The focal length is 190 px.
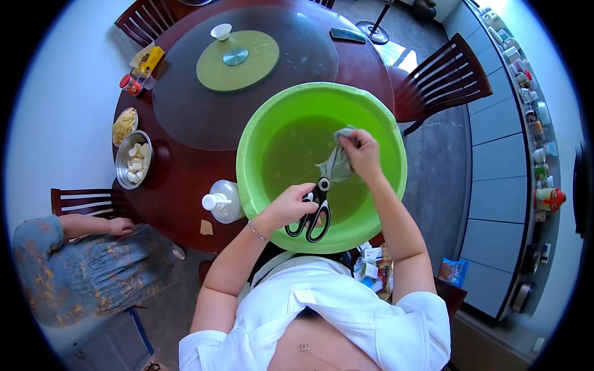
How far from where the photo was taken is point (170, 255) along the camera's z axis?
919 millimetres

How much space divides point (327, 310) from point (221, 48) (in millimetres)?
883

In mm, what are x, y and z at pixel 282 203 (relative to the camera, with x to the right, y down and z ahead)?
(-26, 24, 316)

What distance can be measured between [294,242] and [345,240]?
10.9 centimetres

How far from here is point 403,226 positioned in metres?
0.323

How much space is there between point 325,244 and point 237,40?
0.819m

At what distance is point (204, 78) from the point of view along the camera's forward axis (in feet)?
1.869

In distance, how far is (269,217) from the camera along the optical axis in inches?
11.88

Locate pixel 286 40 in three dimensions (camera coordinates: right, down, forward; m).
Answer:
(-0.047, -0.600, 0.593)

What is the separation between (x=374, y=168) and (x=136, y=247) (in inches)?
38.34

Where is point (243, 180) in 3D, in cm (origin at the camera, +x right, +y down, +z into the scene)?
(-11.8, -2.0, 39.9)

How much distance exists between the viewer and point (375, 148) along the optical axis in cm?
34.4

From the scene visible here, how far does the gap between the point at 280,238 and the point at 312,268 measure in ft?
0.305

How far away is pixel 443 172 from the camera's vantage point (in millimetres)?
1473

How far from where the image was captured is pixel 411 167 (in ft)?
4.718

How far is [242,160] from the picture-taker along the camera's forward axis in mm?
399

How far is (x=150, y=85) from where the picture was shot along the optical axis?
1.824 ft
